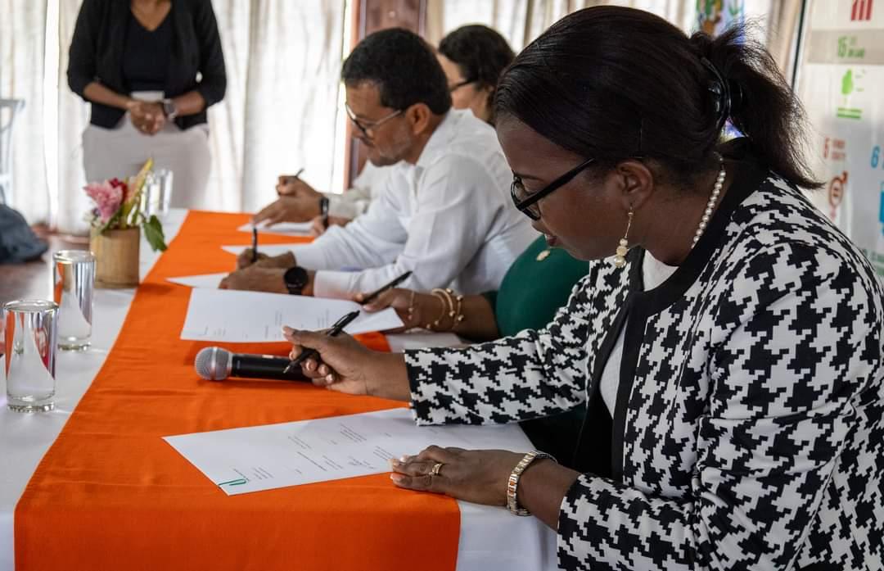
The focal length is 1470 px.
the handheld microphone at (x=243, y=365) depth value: 167.4 cm.
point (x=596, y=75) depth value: 134.6 cm.
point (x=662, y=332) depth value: 143.4 cm.
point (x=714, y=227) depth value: 140.6 cm.
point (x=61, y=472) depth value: 138.9 cm.
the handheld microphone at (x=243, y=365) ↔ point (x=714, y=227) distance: 57.5 cm.
